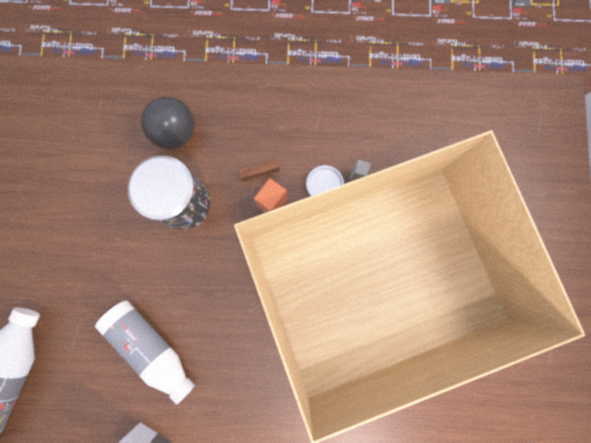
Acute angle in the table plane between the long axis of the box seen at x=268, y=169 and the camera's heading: 72 deg
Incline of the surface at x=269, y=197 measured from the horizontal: 0 deg
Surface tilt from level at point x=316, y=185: 0 deg
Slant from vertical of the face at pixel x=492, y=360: 0 deg
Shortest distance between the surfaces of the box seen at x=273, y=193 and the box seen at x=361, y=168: 3.5 inches
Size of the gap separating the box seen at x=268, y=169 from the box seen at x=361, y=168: 3.8 inches
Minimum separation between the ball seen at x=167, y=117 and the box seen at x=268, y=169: 3.0 inches
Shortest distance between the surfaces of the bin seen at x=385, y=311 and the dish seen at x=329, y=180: 0.4 inches
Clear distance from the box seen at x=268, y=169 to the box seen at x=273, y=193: 0.9 inches
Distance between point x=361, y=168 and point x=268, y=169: 4.9 inches
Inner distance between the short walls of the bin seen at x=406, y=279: 11.2 inches
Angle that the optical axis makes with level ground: 82 deg
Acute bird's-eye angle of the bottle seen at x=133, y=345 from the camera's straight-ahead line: 46 deg
